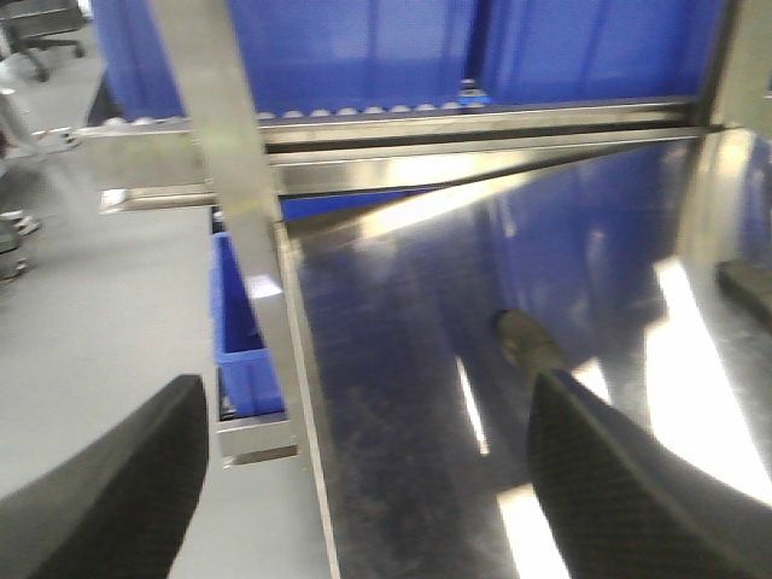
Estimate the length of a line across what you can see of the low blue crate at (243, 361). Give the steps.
True span ≈ 28.2 cm
Edge pixels: (213, 269), (261, 414)
Span in pixels = sqrt((261 - 213)^2 + (414 - 269)^2) = 153 px
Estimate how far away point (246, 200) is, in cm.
67.3
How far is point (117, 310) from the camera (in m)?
1.82
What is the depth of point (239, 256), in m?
0.71
